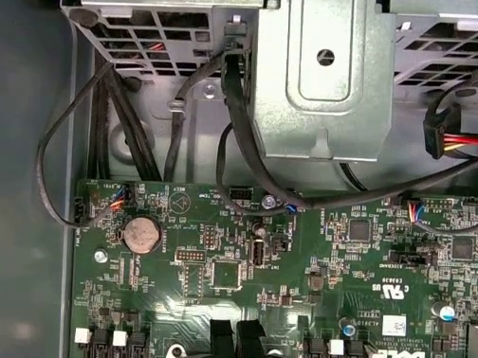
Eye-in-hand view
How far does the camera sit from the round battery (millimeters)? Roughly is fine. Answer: Around 208 millimeters
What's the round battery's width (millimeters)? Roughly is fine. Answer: Around 22 millimeters
